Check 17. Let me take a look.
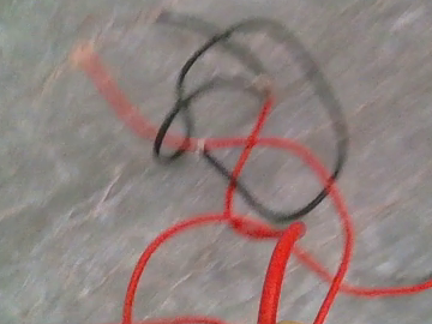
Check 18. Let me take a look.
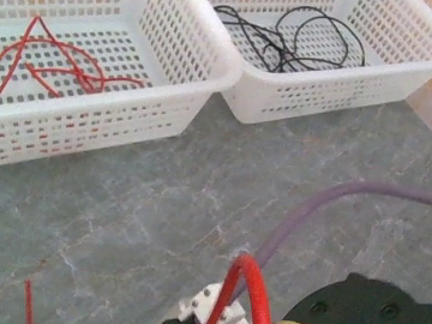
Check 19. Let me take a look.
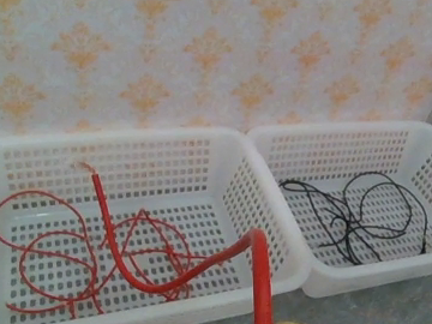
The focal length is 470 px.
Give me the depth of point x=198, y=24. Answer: Looks like 550 millimeters.
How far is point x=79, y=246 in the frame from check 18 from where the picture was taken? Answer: About 411 millimeters from the camera.
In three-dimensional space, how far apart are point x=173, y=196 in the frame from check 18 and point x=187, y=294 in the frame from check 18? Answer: Somewhere around 103 millimeters.
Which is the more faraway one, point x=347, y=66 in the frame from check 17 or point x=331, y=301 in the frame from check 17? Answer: My answer is point x=347, y=66 in the frame from check 17.
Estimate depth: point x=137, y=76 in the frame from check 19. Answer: I'd estimate 572 millimeters.
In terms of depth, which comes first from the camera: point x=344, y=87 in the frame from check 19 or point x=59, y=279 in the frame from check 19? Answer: Point x=59, y=279 in the frame from check 19 is nearer the lens.
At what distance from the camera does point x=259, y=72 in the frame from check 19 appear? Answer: It's roughly 620 millimeters from the lens.
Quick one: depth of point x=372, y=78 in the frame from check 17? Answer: Around 283 millimeters.
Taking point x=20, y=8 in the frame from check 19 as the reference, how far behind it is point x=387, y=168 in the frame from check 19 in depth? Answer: That's about 302 millimeters.
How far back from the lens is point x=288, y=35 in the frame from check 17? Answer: The depth is 289 millimeters.
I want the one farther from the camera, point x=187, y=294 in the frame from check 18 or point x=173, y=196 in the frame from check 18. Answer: I'd go with point x=173, y=196 in the frame from check 18.
